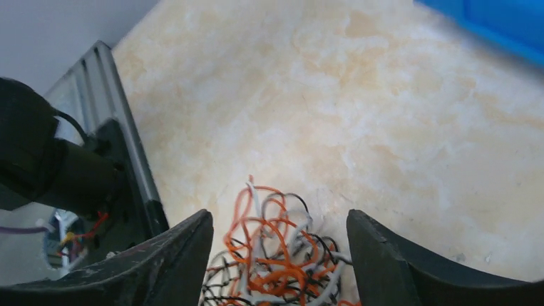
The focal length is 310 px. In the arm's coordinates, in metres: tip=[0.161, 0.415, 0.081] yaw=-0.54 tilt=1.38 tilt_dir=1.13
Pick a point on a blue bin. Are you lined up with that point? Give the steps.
Blue bin: pixel (540, 28)
Going straight down, the gripper lands at: (327, 247)
Gap right in the picture: about 0.133 m
Gap up in the picture: about 0.085 m
Picture right, in the arm's axes = (cos(yaw), sin(yaw)) = (cos(-0.54), sin(-0.54)) = (0.858, -0.514)
Picture up, in the arm's axes = (-sin(yaw), cos(yaw)) = (0.514, 0.858)
Move = gap right * picture right + gap up * picture up = 0.133 * (0.858, -0.514) + 0.085 * (0.514, 0.858) = (0.158, 0.005) m
New position = tip + move = (0.161, 0.415) + (0.158, 0.005) = (0.319, 0.420) m
Length of the move = sqrt(0.158^2 + 0.005^2) = 0.158 m
Lined up (within 0.02 m)? 0.158 >= 0.02, so no
